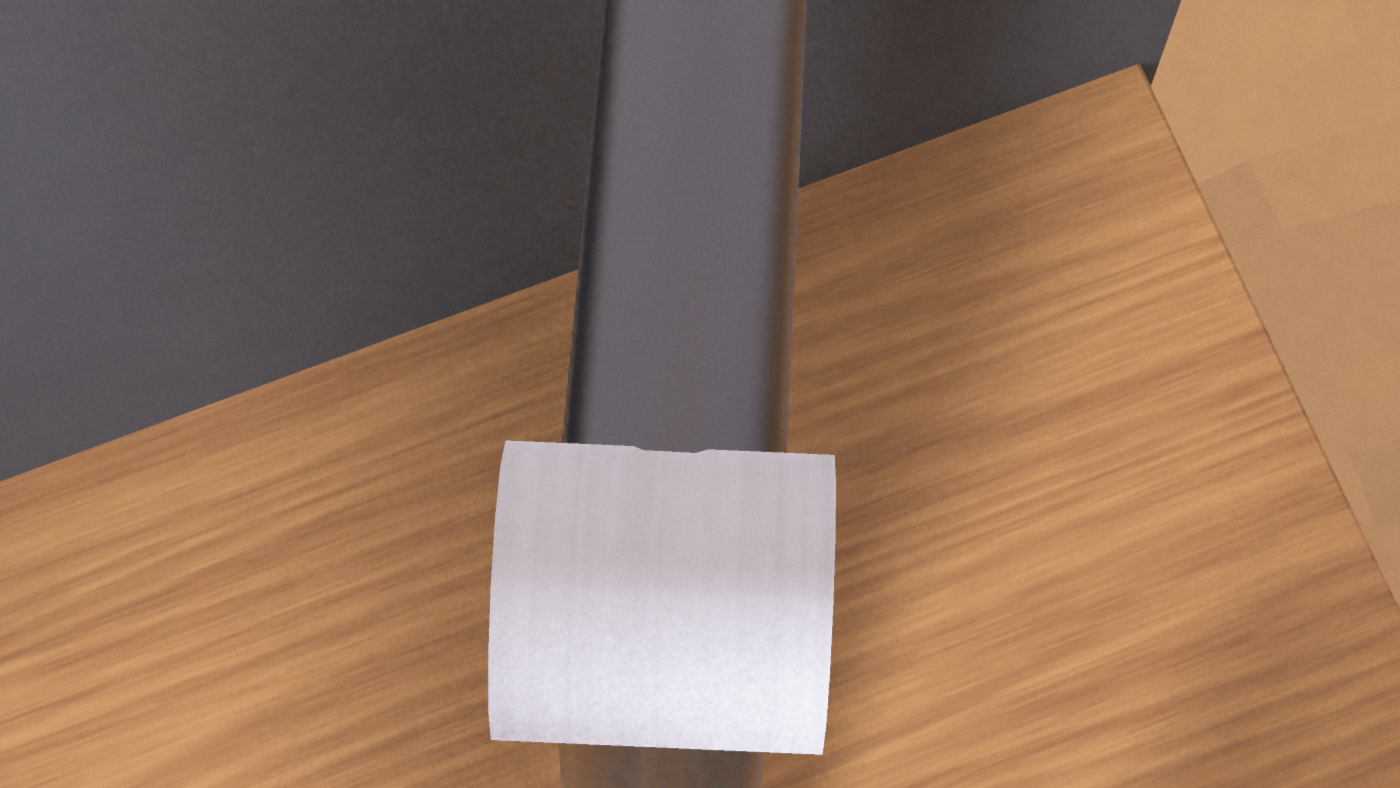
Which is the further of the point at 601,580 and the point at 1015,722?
the point at 1015,722

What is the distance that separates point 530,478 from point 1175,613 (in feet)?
2.481

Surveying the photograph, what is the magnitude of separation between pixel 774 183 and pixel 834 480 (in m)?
0.092

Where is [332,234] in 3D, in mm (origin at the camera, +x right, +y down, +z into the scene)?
(-142, -62, 1262)

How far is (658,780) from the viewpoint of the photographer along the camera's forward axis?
27.24 inches

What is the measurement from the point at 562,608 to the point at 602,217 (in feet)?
0.354

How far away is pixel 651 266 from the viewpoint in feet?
2.246

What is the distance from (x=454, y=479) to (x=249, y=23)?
344mm

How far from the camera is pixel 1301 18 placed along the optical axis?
2.377 meters

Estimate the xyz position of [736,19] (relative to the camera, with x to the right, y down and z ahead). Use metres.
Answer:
(0.008, -0.083, 0.729)

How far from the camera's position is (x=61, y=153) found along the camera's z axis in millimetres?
1105

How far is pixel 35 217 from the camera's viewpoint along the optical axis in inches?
45.05

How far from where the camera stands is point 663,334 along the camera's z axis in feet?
2.207

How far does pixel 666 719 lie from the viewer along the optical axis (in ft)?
2.100

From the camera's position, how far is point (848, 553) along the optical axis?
4.478 ft

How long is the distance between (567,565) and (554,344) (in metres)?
0.763

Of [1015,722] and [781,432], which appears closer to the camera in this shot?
[781,432]

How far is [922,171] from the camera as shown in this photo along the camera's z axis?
55.85 inches

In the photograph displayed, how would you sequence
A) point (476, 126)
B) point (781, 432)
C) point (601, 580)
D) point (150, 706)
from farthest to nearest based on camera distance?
point (150, 706) → point (476, 126) → point (781, 432) → point (601, 580)

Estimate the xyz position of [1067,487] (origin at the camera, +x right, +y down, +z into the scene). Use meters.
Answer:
(0.154, 0.039, 1.375)

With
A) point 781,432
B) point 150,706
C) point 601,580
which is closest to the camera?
point 601,580

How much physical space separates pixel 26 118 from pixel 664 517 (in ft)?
1.635

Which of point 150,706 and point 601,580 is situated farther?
point 150,706
